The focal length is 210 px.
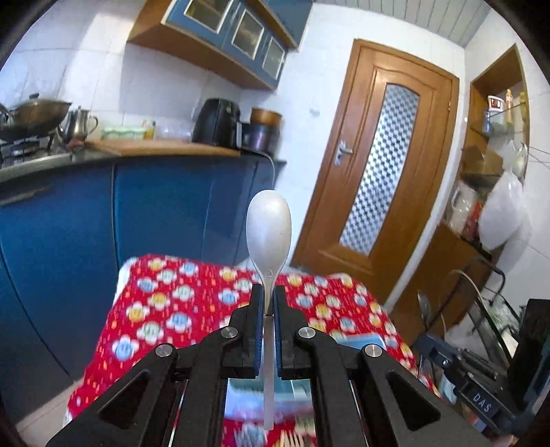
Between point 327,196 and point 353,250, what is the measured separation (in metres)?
0.449

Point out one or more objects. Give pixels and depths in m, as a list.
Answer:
- white spoon (268,234): 0.121 m
- door (375,164): 1.274 m

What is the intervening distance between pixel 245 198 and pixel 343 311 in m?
0.944

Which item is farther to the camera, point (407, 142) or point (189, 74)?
point (407, 142)

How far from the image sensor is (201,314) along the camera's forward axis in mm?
331

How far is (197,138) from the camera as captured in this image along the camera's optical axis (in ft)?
3.466

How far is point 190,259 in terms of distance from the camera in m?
0.954

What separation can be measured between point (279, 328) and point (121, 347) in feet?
0.902

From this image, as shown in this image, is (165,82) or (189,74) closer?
(165,82)

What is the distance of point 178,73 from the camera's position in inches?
34.42

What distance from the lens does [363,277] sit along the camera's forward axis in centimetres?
151.1

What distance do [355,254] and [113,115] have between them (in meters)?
1.755

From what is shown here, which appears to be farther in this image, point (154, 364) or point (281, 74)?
point (281, 74)

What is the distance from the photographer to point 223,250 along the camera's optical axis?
1.244 metres

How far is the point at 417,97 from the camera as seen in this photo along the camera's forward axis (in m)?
0.980

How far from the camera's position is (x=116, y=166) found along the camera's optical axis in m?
0.439

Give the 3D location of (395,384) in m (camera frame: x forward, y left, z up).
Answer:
(0.050, -0.043, -0.051)

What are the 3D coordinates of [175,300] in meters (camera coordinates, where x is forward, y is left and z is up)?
(0.340, 0.170, -0.116)
